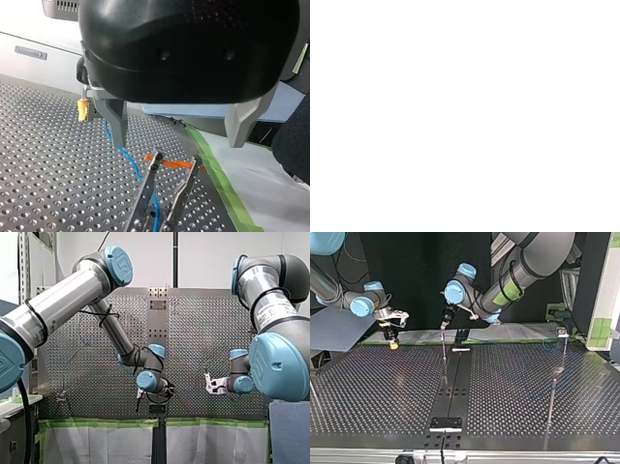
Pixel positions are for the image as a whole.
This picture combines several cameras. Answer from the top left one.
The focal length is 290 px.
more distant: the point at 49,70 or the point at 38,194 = point at 49,70
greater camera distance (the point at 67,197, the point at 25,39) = point at 25,39
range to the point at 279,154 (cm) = 86.5
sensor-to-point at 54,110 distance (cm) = 63.2
